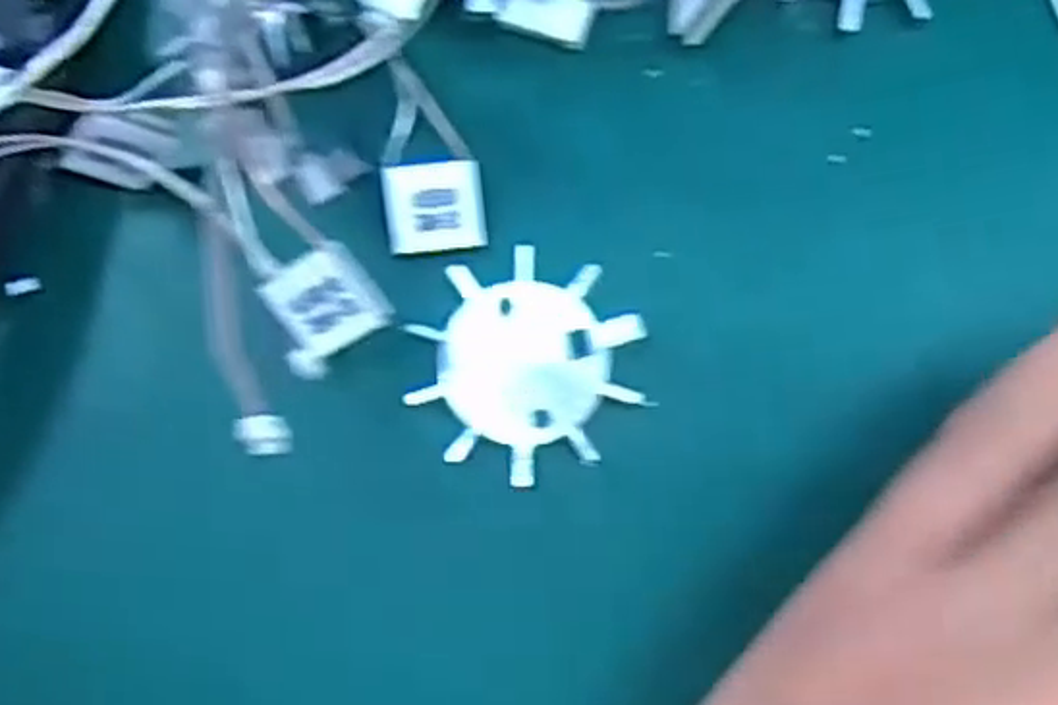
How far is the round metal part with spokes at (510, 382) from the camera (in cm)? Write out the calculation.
Endpoints: (402, 400), (647, 400)
True span ≈ 4.4 cm
Span in the image = 647 − 402 = 245 px
Focal length ≈ 1250 px
Depth = focal length × true span ÷ span in the image = 1250 × 4.4 ÷ 245 = 22.4 cm
